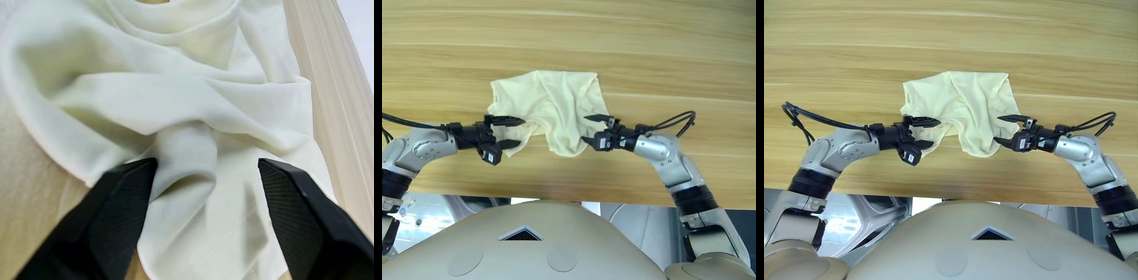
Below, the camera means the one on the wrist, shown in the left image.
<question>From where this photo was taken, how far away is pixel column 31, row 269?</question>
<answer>4.5cm</answer>
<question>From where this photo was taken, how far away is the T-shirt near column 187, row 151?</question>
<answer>8.6cm</answer>
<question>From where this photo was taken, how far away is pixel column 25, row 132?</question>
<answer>7.5cm</answer>
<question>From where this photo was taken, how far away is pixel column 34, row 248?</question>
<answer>7.4cm</answer>
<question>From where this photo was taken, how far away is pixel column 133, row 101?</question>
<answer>8.2cm</answer>
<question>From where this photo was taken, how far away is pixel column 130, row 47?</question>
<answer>9.3cm</answer>
